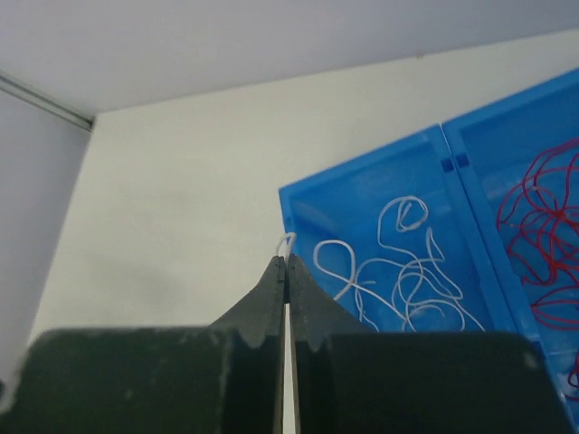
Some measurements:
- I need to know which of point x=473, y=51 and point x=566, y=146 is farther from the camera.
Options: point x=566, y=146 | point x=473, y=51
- point x=473, y=51
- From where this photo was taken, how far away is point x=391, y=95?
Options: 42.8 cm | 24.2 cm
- 42.8 cm
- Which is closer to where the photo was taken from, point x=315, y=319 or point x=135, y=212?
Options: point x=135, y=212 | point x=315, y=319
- point x=315, y=319
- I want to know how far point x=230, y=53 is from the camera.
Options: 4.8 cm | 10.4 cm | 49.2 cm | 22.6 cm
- 49.2 cm
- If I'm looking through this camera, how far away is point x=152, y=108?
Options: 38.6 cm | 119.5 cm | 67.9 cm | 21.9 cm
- 67.9 cm
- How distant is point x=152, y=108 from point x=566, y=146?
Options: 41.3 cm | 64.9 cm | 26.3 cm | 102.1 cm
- 64.9 cm
